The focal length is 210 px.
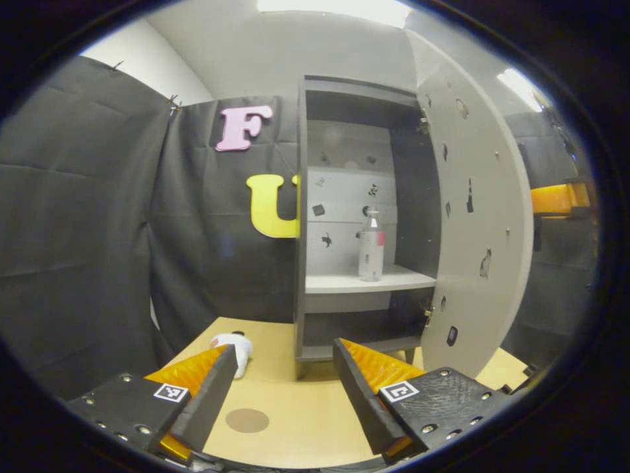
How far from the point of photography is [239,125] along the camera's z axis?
3.450 ft

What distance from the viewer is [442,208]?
0.547 metres

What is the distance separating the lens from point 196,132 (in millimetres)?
1014

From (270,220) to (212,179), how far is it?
434mm

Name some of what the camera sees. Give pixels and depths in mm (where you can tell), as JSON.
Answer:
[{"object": "table", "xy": [298, 427]}, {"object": "round brown coaster", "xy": [247, 421]}, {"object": "clear bottle", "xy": [370, 246]}, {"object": "grey cabinet", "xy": [302, 197], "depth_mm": 492}]

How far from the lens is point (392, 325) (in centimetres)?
73.9

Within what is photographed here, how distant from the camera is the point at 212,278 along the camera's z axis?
3.371 ft

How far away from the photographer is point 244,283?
104.7 cm

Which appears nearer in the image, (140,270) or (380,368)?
(380,368)

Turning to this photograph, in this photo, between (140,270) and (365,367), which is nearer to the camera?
(365,367)

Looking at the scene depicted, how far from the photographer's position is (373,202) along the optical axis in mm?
877

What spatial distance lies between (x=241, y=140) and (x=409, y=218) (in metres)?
1.014

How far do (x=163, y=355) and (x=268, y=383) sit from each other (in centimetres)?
93.5

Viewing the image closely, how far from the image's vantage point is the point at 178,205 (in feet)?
3.232

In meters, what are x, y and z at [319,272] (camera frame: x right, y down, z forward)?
(0.020, 0.147, 0.750)

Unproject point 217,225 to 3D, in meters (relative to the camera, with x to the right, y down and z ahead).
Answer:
(-0.512, -0.071, 1.018)

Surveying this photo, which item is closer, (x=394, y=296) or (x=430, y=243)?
(x=430, y=243)

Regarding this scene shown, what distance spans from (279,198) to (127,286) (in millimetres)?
979
